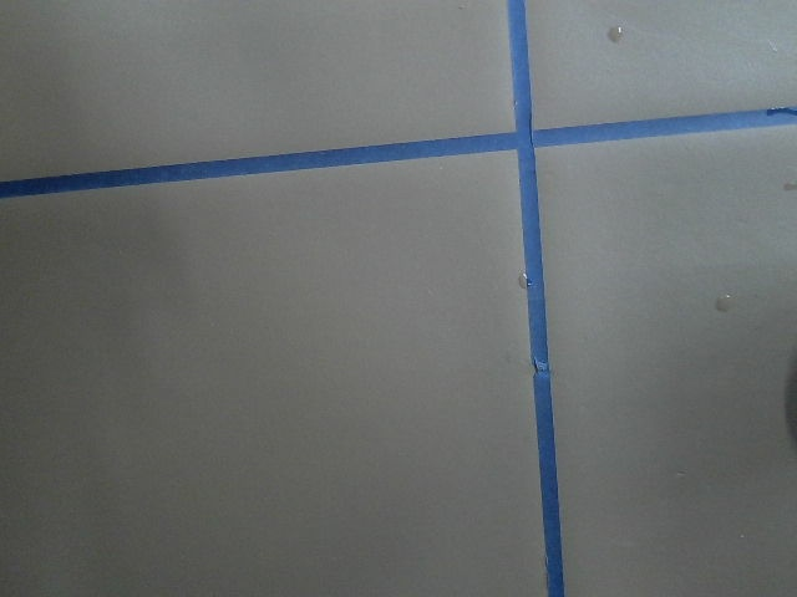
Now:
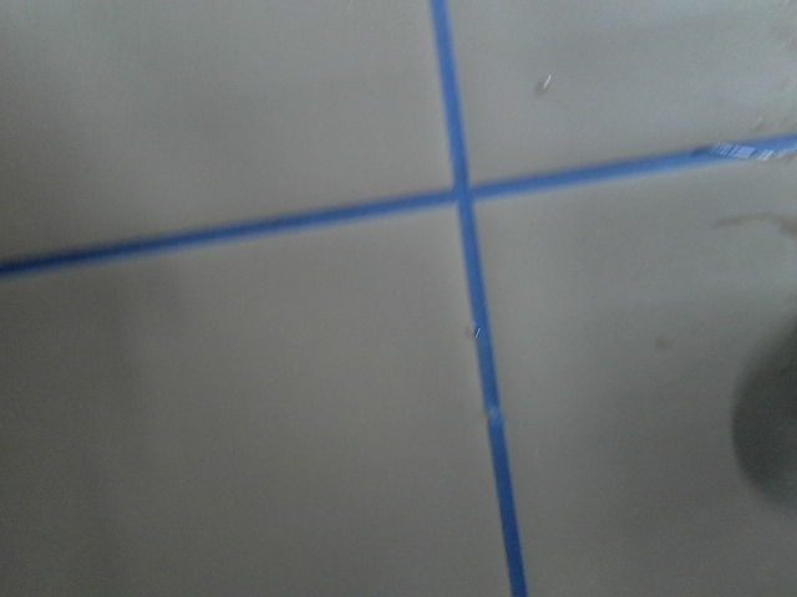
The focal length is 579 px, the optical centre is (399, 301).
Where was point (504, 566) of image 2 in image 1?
[540, 523]
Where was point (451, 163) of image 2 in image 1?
[516, 105]
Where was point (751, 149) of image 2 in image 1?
out of view
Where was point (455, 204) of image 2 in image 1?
[516, 147]
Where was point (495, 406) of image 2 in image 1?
[543, 359]
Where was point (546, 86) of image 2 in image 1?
[621, 30]
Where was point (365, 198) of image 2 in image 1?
[424, 136]
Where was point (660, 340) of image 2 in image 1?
[719, 302]
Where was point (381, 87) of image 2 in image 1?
[449, 20]
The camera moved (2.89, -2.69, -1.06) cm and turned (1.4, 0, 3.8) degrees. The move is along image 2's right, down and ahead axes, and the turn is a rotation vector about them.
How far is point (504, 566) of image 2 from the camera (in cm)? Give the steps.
Match in image 1: (540, 523)
Lens distortion: small
Corrected for the turn = (540, 523) rotated by (-1.4, 0, -3.8) degrees = (556, 529)
Shift in x = 556 - 504 = 52 px
Pixels from centre = 556 - 399 = 157 px
Depth = (focal length * move right - pixels from centre * move ahead) / shift = (579 * 2.89 - 157 * (-1.06)) / 52 = (1673.31 - (-166.42)) / 52 = 1839.73 / 52 = 35.4 cm
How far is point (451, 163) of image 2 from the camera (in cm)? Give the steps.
Match in image 1: (516, 105)
Lens distortion: small
Corrected for the turn = (516, 105) rotated by (-1.4, 0, -3.8) degrees = (502, 113)
Shift in x = 502 - 451 = 51 px
Pixels from centre = 502 - 399 = 103 px
Depth = (focal length * move right - pixels from centre * move ahead) / shift = (579 * 2.89 - 103 * (-1.06)) / 51 = (1673.31 - (-109.18)) / 51 = 1782.49 / 51 = 35.0 cm
